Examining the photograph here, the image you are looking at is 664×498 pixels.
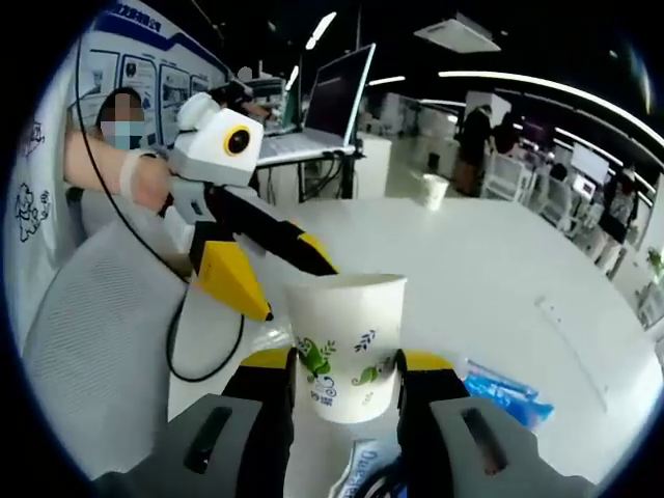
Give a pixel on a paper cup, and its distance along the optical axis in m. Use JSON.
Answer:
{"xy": [344, 341], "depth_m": 0.089}

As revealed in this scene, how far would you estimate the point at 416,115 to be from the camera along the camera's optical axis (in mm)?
3573

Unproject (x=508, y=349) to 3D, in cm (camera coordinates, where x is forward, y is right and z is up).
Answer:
(21.7, 23.0, -13.2)

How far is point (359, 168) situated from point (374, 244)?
1.622 metres

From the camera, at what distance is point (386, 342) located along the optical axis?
3.76 inches

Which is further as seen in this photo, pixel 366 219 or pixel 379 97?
pixel 379 97

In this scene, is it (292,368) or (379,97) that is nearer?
(292,368)

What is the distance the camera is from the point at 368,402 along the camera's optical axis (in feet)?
0.319

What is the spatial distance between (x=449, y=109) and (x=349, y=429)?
497.0 cm

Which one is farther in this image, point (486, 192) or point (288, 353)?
point (486, 192)

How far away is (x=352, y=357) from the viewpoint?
91mm

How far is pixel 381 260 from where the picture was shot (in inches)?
14.30

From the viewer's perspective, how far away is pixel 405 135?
12.668 feet

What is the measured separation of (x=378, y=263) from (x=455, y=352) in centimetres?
18.9

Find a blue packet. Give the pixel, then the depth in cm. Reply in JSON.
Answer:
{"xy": [504, 392], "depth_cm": 14.0}

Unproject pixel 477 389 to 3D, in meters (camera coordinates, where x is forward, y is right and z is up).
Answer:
(0.148, 0.127, -0.128)

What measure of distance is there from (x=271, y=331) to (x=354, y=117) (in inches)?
15.52

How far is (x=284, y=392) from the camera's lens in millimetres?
70

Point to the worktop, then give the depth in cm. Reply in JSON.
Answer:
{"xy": [498, 270], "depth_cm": 35.7}

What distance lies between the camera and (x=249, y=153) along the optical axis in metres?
0.164
